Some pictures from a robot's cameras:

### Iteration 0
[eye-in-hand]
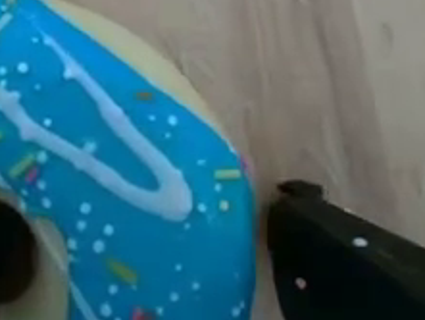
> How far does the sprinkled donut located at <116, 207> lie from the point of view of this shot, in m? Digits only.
0.078
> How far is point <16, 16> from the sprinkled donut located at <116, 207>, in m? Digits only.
0.027

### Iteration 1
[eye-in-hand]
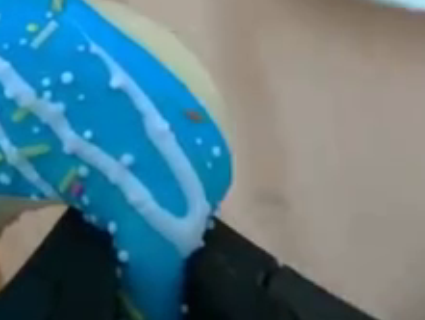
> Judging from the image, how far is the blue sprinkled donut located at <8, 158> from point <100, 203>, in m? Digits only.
0.014
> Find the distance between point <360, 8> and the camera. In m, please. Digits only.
0.248
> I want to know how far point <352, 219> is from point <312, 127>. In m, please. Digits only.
0.035
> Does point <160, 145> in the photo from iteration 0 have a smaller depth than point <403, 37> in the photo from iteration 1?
Yep

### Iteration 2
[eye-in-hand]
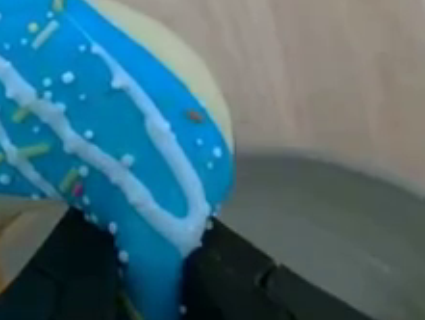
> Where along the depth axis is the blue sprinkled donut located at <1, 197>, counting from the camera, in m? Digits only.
0.083
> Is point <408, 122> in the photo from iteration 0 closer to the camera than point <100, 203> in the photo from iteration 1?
Nope

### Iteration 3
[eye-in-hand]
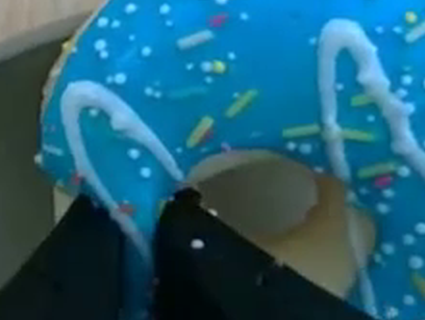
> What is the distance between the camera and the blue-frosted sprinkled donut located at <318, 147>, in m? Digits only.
0.095
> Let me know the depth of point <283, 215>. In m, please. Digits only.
0.129
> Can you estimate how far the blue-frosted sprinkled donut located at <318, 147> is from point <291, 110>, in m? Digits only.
0.007
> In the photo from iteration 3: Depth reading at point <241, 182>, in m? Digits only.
0.125
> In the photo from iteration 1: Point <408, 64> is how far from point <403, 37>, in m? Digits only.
0.010

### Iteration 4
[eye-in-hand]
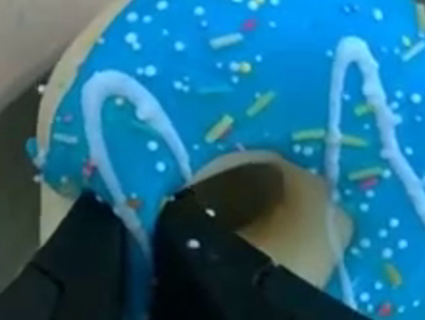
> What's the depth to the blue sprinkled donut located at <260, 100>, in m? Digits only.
0.097
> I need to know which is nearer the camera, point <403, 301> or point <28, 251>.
point <403, 301>
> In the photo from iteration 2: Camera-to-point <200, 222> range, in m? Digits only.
0.083

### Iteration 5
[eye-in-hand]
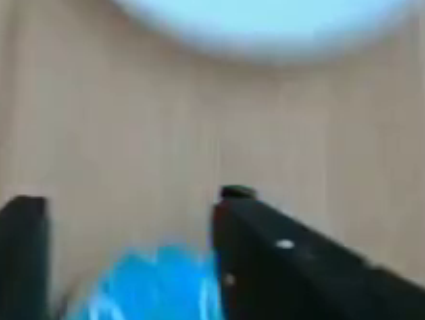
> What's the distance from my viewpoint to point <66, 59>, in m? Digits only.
0.269
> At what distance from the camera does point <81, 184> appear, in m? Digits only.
0.256
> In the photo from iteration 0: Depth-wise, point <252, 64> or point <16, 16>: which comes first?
point <16, 16>
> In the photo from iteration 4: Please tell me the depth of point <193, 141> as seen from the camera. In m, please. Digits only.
0.095
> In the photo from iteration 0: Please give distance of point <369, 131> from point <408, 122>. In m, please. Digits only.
0.006
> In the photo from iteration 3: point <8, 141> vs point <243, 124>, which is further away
point <8, 141>
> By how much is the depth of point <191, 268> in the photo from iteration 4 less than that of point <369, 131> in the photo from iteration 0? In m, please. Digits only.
0.027
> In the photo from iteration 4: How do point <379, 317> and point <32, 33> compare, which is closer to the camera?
point <379, 317>
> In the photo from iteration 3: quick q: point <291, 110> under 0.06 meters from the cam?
Nope
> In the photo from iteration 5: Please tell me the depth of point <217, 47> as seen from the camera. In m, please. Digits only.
0.286
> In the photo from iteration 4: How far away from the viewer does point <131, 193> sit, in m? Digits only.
0.094
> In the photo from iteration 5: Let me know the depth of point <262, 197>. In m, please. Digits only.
0.272
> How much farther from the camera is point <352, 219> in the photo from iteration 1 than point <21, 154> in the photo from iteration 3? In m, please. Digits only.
0.121
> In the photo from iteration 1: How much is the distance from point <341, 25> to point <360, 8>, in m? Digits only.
0.010
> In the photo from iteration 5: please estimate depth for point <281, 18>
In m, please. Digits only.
0.284
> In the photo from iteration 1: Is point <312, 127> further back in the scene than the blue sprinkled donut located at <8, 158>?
Yep
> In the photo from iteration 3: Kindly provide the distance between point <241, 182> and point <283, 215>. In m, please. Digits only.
0.011
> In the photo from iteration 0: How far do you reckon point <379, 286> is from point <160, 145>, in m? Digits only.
0.031
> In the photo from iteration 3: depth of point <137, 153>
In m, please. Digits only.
0.090
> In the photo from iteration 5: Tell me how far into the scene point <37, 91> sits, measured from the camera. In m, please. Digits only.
0.262
